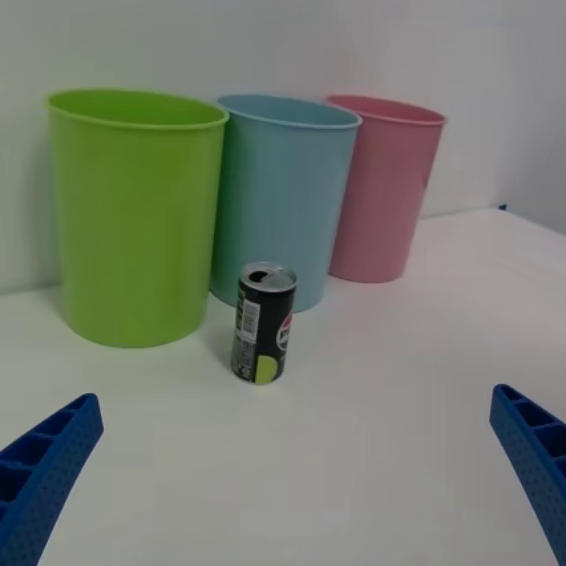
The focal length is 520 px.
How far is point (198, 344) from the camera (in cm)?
53.5
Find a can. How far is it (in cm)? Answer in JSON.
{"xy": [266, 324], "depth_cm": 45.9}
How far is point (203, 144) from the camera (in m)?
0.46
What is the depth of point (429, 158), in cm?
66.3
